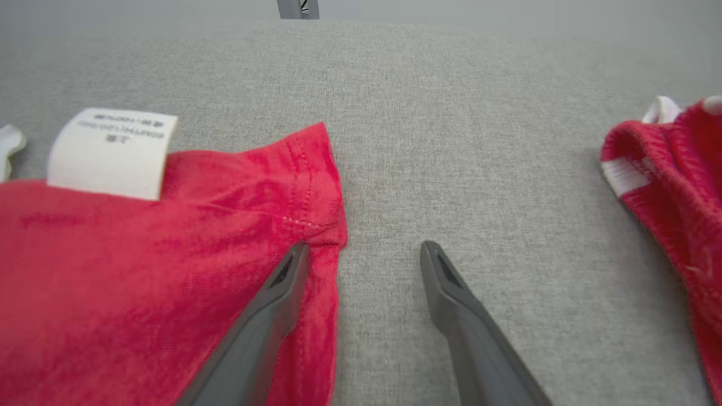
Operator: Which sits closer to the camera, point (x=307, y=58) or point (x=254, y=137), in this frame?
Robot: point (x=254, y=137)
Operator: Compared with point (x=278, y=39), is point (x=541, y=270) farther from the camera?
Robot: no
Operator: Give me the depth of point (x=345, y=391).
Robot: 0.082 meters
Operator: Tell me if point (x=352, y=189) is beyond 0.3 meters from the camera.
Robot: no
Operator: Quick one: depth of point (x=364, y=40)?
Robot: 0.193 meters
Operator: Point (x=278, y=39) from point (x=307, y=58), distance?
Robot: 0.037 meters
